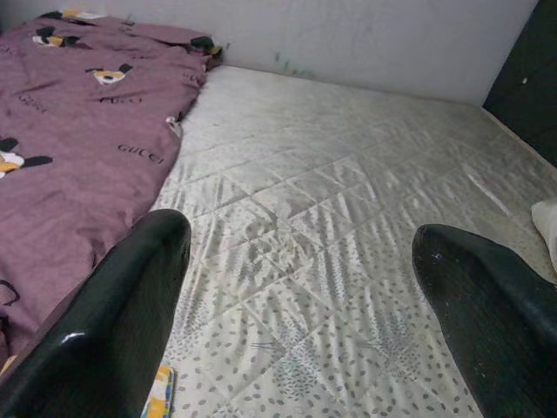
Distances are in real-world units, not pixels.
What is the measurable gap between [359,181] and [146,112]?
0.523 metres

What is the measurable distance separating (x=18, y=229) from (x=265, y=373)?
15.88 inches

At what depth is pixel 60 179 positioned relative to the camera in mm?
610

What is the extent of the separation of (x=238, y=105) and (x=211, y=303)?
0.685 metres

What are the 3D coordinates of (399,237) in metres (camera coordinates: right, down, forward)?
(0.225, 0.052, 0.672)

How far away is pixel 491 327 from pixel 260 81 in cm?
123.6

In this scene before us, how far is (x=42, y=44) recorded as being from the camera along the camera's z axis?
3.379 feet

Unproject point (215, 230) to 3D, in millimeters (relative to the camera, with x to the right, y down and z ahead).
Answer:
(-110, 35, 603)

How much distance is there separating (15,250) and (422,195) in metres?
0.764

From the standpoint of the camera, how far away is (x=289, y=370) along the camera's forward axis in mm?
432

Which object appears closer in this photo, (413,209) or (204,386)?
(204,386)

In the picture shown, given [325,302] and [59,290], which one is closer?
[59,290]

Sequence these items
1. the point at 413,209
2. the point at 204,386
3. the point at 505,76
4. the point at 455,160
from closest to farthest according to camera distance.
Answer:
the point at 204,386, the point at 413,209, the point at 455,160, the point at 505,76

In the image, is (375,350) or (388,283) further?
(388,283)

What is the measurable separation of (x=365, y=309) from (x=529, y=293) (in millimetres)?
487

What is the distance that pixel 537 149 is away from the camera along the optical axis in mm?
1116

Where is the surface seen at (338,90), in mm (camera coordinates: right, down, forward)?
(209, -433, 1276)

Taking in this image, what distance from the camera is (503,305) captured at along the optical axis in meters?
0.065

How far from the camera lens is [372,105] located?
1.206 m

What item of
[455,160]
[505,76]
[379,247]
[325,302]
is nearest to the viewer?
[325,302]

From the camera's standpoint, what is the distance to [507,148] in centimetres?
111.6

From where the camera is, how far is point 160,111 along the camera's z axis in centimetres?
85.3

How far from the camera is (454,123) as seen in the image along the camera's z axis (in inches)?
47.46
